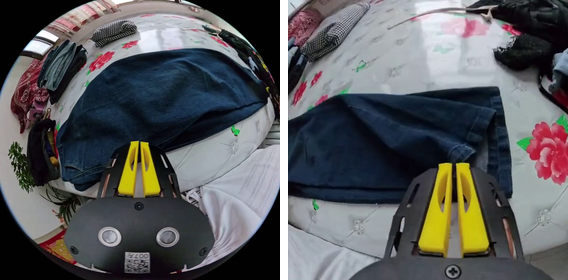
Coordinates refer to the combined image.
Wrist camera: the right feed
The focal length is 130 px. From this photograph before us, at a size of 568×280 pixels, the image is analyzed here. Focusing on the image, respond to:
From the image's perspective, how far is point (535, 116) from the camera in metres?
0.25

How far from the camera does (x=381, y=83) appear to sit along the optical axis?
1.174ft

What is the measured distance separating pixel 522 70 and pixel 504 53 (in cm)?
6.4

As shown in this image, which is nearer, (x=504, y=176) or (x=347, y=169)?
(x=504, y=176)

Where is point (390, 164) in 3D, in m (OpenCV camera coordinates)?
(-0.082, 0.050, 0.282)

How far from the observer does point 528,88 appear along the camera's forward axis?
0.878 ft

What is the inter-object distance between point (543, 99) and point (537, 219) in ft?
0.93

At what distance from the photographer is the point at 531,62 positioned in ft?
0.83

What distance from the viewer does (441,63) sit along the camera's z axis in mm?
334

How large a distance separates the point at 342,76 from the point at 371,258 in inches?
22.88

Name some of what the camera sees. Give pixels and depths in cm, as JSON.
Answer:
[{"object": "jeans", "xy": [375, 148], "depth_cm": 29.9}]

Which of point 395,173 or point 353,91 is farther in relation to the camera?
point 353,91

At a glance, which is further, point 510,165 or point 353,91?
point 353,91

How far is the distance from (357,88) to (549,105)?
1.727 feet

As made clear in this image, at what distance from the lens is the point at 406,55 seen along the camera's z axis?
373 mm

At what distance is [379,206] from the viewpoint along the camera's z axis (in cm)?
26.3

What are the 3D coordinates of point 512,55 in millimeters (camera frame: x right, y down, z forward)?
(201, -229, 269)

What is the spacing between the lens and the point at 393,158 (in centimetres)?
28.3
